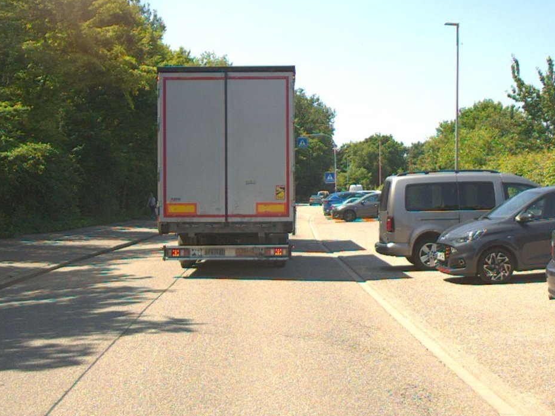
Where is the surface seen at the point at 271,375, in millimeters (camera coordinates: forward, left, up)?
(8151, 50, -1345)

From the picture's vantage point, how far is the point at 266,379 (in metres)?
8.00

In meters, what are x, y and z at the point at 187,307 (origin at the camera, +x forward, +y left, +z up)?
(12.82, 1.20, -1.26)

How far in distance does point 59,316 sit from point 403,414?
6618 millimetres

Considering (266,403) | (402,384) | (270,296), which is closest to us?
(266,403)

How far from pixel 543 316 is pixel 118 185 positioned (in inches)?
2055

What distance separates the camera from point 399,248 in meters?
18.9

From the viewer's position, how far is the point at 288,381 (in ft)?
26.0

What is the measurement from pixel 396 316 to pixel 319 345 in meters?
2.64

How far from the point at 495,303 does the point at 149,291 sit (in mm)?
5430

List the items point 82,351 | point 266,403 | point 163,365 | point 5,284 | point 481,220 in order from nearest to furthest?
point 266,403 → point 163,365 → point 82,351 → point 481,220 → point 5,284

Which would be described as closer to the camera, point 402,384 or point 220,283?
point 402,384

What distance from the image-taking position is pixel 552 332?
406 inches

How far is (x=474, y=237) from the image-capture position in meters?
15.7

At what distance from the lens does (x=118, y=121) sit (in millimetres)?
56975

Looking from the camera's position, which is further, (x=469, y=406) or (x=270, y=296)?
(x=270, y=296)

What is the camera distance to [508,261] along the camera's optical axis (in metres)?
15.7

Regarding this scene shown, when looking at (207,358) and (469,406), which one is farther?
(207,358)

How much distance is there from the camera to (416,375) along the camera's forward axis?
8369 mm

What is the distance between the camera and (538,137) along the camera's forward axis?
4145 cm

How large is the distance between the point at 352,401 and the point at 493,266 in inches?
355

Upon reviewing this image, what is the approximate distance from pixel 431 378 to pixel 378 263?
12.7m

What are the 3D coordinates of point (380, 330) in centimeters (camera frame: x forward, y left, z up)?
(1098, -117, -133)
